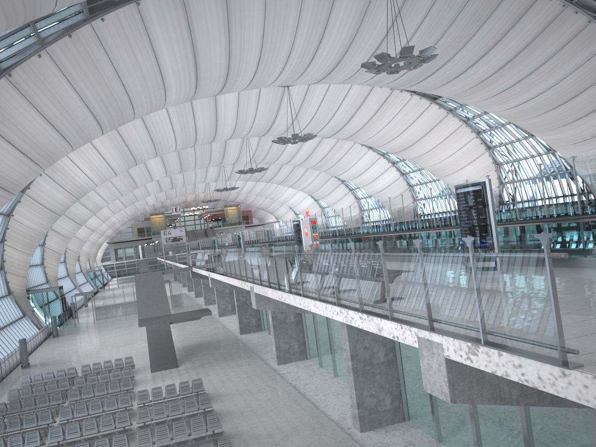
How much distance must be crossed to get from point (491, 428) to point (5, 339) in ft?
115

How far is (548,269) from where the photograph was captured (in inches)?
160

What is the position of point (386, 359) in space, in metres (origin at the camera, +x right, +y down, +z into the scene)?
(2.79, 4.30, 16.34)

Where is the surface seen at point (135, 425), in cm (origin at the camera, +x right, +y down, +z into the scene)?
(-601, 747, 1905)

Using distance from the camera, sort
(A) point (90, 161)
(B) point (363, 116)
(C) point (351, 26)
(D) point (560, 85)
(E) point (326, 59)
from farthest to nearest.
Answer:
(B) point (363, 116), (A) point (90, 161), (D) point (560, 85), (E) point (326, 59), (C) point (351, 26)

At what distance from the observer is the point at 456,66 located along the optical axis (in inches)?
1411

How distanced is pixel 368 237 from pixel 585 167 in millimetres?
8283

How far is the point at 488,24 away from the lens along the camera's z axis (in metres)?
32.3

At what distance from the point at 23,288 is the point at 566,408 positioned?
46.5 meters

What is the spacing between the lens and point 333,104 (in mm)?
49310

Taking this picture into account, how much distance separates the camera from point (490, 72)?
36502mm

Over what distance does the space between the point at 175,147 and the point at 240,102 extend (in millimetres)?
8508

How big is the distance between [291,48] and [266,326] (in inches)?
696

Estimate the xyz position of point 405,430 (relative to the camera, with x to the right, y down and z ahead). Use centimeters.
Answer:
(327, 630, 1571)

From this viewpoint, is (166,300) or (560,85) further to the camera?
(560,85)

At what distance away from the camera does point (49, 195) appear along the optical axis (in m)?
43.5

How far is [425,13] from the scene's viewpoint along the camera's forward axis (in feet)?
101

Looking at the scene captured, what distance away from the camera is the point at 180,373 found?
26.1m

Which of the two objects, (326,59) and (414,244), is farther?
(326,59)

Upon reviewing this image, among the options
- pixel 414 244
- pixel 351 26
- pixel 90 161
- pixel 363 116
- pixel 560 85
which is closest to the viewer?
pixel 414 244

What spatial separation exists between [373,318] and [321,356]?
17.2 metres

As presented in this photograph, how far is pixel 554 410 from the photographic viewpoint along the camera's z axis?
402 inches

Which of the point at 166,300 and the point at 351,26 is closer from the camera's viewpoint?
the point at 166,300
